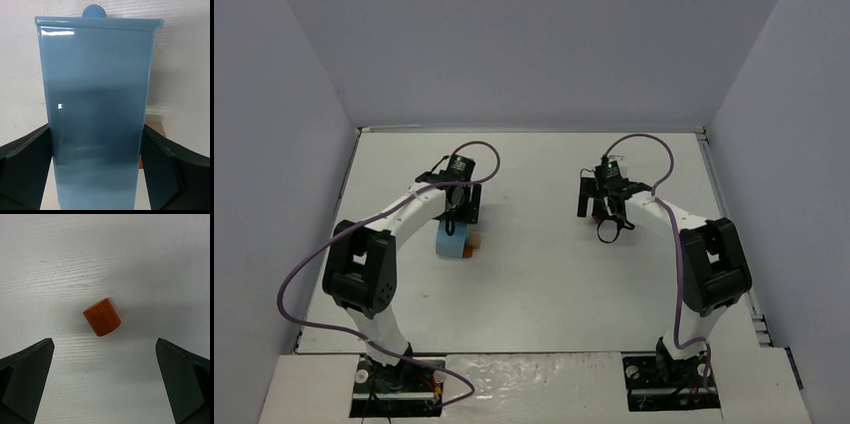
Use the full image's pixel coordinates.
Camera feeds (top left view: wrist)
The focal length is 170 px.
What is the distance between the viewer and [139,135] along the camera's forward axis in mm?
128

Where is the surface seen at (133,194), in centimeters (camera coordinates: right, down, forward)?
(2.5, 8.0, 15.1)

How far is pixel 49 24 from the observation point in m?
0.097

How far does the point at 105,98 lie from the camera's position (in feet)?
0.380

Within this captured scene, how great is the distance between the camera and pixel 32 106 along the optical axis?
0.722 feet

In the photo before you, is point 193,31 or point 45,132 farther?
point 193,31

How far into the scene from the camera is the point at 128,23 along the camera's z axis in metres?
0.097

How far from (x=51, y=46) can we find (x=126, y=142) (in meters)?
0.084

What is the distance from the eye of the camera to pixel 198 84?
180 mm

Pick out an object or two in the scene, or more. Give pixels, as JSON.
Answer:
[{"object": "light tan wooden block", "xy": [154, 126]}, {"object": "small round blue knob", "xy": [93, 10]}]

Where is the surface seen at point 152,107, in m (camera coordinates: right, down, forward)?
(0.054, 0.003, 0.196)

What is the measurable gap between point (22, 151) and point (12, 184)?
16 millimetres

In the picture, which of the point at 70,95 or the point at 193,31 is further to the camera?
the point at 193,31

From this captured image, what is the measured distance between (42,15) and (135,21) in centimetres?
12.6

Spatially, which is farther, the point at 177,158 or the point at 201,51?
the point at 201,51

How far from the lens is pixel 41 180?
0.115 metres

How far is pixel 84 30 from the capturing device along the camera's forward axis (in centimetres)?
9.9

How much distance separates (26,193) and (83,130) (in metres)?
0.053
